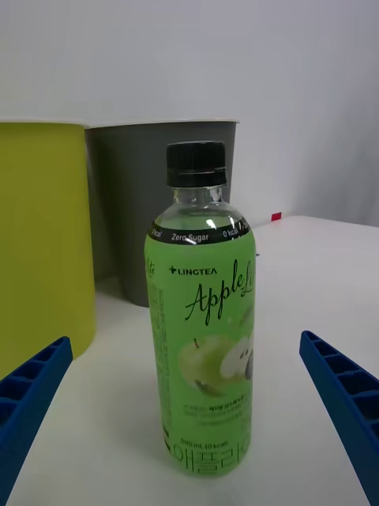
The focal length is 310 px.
(1) Find the true width of the bottle. (Unit: millimeters) A rough figure will do.
Solution: ~59 mm.
(2) If I'm looking through this camera, how far away is the bottle (millimeters)? A rough figure will do.
Solution: ~159 mm.
